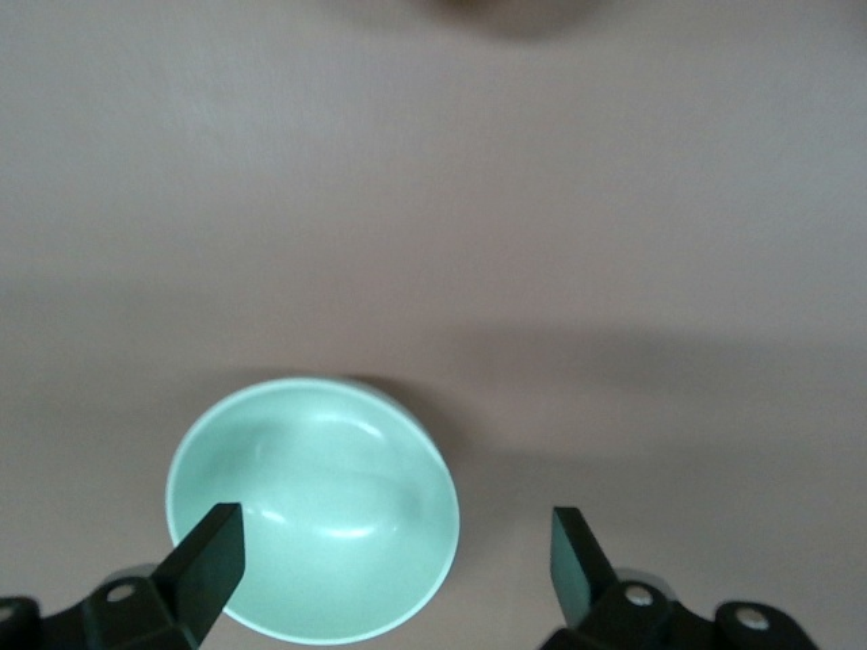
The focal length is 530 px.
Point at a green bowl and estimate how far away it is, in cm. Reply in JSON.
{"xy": [342, 484], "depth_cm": 28.8}
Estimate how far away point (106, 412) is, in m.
0.29
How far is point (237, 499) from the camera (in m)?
0.27
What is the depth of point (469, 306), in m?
0.27
